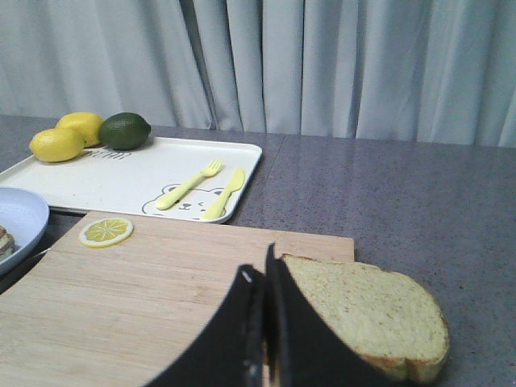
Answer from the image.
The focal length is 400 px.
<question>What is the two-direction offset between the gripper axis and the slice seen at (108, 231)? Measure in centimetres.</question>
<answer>Go 17.3cm left and 14.0cm down.</answer>
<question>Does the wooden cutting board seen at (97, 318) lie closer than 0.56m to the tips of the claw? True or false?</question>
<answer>True.</answer>
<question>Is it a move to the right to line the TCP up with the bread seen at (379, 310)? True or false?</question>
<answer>True.</answer>
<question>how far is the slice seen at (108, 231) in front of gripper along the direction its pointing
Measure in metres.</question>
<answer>0.308m.</answer>
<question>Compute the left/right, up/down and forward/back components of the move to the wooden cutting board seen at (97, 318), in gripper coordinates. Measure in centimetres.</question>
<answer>It's 14.0cm left, 15.8cm down and 18.4cm forward.</answer>
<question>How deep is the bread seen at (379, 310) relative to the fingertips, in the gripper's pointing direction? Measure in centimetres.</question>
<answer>17.5cm in the pointing direction.</answer>
